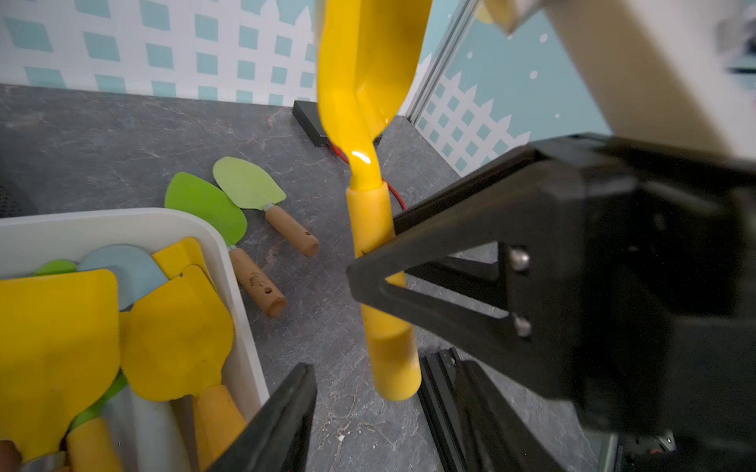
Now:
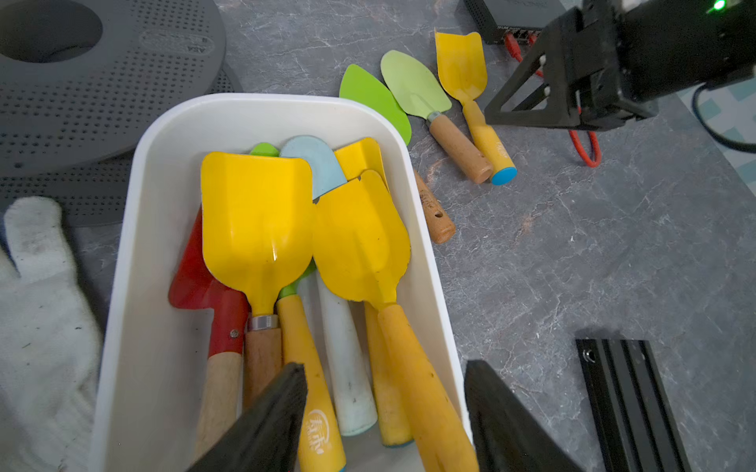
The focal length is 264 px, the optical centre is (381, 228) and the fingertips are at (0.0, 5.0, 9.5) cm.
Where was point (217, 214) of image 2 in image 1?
out of view
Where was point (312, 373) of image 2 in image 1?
out of view
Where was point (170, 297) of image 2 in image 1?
out of view
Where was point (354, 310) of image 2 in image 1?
[179, 407]
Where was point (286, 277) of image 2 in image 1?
[83, 401]
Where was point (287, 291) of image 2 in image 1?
[85, 416]
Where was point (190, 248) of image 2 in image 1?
out of view
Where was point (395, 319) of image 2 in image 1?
[213, 400]
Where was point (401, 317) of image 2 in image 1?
[222, 395]
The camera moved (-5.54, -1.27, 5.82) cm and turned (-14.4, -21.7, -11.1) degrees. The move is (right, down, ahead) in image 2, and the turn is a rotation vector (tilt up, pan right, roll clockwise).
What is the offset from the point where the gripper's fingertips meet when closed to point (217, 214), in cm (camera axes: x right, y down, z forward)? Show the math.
Match in image 1: out of view, so can't triangulate
Estimated depth ~ 16.5 cm
Right of the camera = (x - centre x) * depth / focal length = (217 - 381) * 16.5 / 264 = -10.2 cm
Down from the camera = (y - centre y) * depth / focal length = (214 - 228) * 16.5 / 264 = -0.9 cm
From the fingertips = (right, down, depth) - fingertips = (-10.2, -0.9, 16.5) - (0.0, 5.0, 9.5) = (-10.2, -5.9, 7.0) cm
If I closed now, would that point be between the fingertips? no
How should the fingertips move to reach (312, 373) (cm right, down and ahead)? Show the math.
Match in image 1: out of view, so can't triangulate
Estimated depth ~ 16.4 cm
Right of the camera ~ -4.3 cm
Down from the camera ~ 8.5 cm
From the fingertips = (right, down, depth) - fingertips = (-4.3, 8.5, 16.4) - (0.0, 5.0, 9.5) = (-4.3, 3.5, 6.9) cm
If I closed now, would that point be between the fingertips? no
